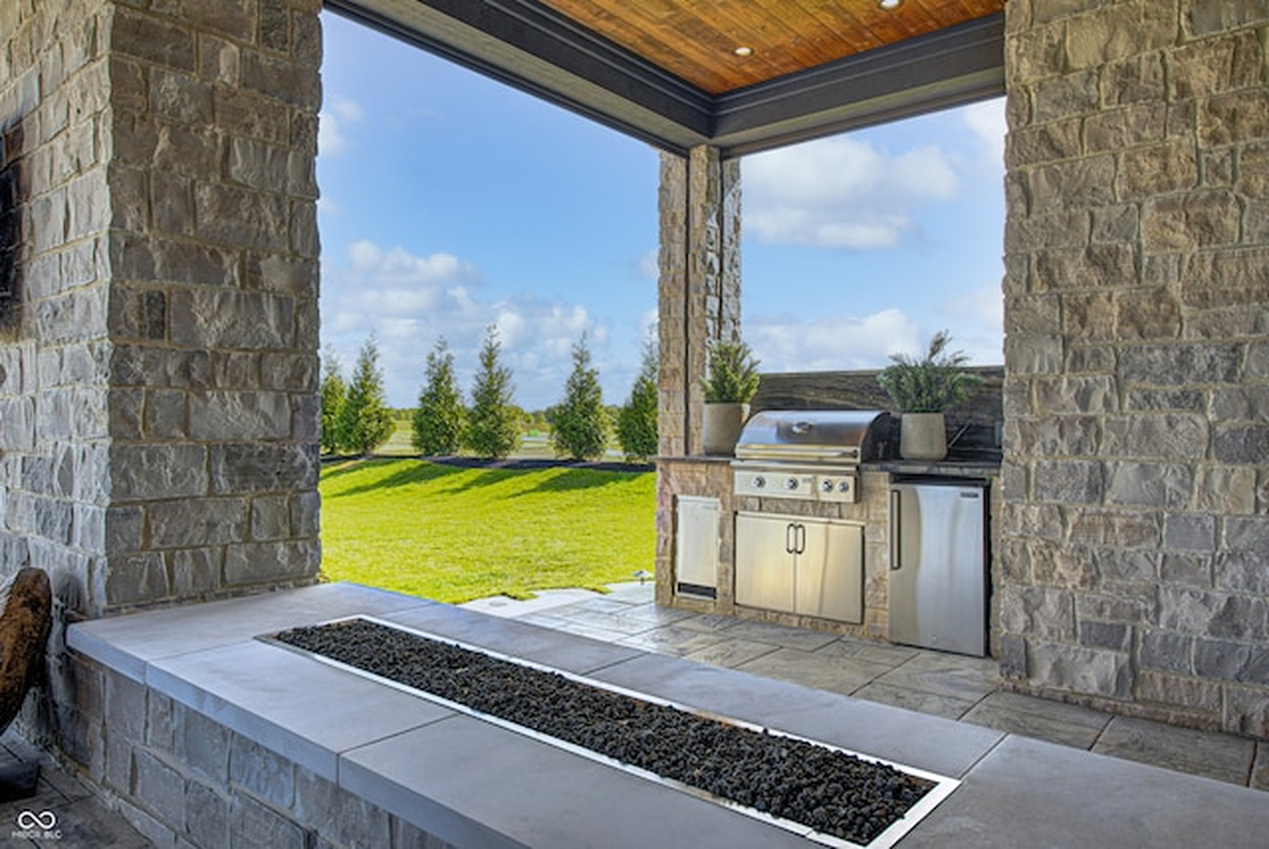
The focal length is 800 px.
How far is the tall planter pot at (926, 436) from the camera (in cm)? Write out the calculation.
Edges: (923, 412), (923, 461)
Real size ≈ 26.0 cm
Size in the image = 461 - 412 = 49 px
Distance = focal length * real size / size in the image = 800 * 26.0 / 49 = 424.5 cm
